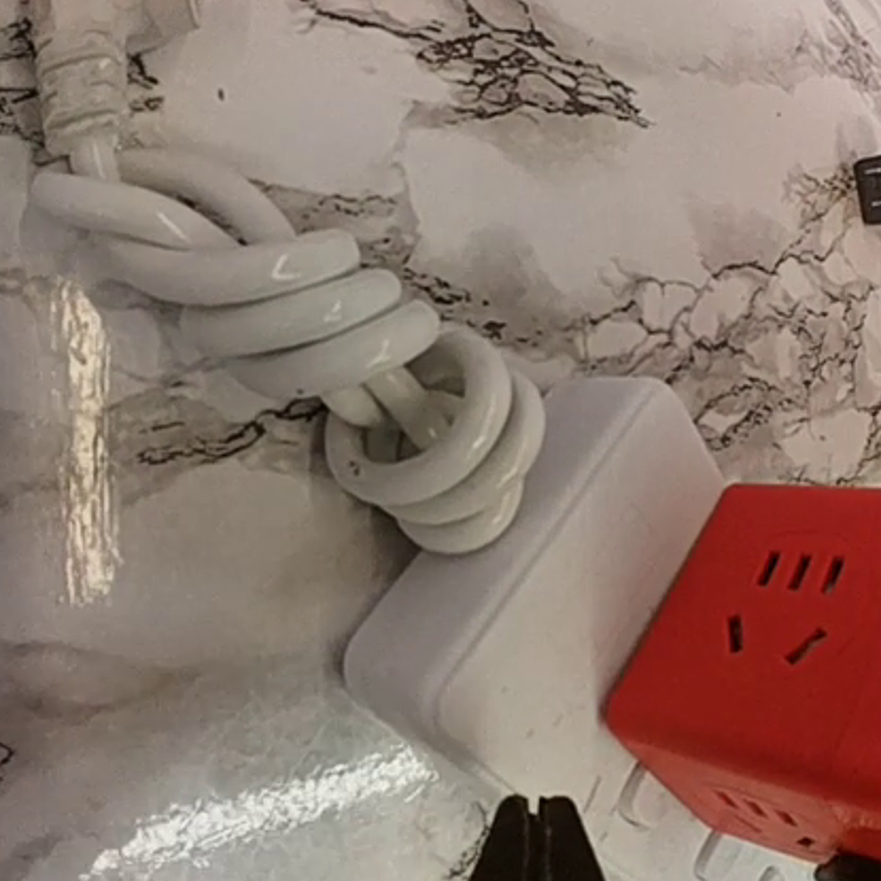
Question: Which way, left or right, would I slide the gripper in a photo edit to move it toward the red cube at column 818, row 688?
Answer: right

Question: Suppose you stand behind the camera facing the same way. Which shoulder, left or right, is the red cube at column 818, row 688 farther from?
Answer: left

